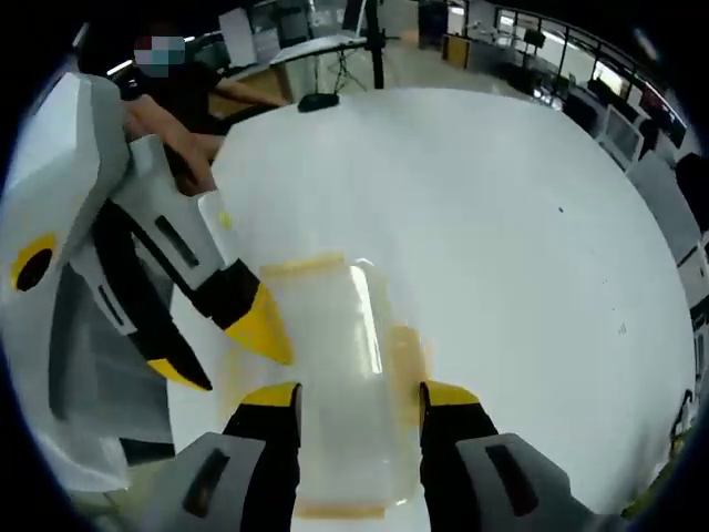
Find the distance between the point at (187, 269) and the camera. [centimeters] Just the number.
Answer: 7.7
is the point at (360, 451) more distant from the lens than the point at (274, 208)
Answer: no
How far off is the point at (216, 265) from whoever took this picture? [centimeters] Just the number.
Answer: 8.2
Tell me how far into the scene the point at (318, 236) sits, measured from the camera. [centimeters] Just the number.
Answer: 26.4
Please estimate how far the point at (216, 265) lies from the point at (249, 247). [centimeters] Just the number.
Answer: 20.3
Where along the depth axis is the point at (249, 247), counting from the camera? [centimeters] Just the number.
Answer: 26.8
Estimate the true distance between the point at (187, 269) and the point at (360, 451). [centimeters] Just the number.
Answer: 18.8
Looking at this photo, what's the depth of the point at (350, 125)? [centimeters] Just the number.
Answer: 38.6
